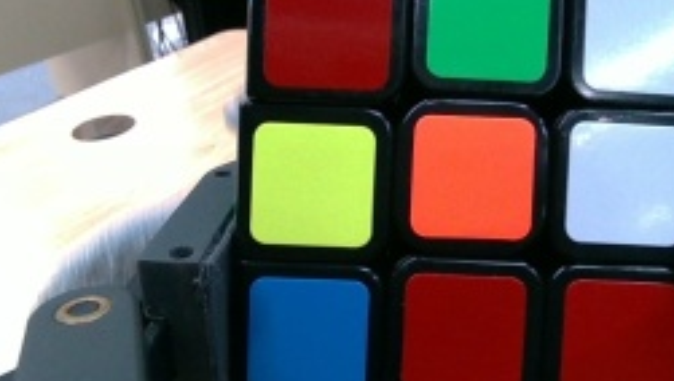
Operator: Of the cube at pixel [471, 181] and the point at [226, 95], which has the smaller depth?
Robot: the cube at pixel [471, 181]
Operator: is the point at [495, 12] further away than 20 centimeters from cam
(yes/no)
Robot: no
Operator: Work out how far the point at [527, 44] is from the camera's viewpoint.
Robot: 7.5 centimeters
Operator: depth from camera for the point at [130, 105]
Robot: 51.8 centimeters
